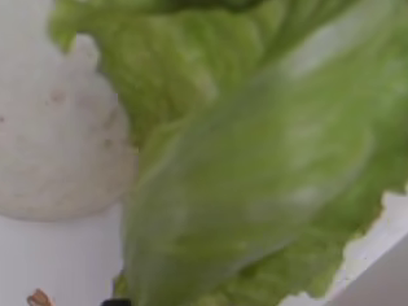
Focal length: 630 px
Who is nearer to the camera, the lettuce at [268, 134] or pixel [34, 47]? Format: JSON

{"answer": "lettuce at [268, 134]"}

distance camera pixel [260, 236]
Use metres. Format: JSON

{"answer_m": 0.097}

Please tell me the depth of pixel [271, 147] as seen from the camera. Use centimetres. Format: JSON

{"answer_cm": 9.3}

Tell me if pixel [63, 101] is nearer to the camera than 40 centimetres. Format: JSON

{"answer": true}

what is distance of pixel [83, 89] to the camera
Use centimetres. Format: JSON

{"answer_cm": 15.9}

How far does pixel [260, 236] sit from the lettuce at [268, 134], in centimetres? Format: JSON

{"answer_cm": 1.6}

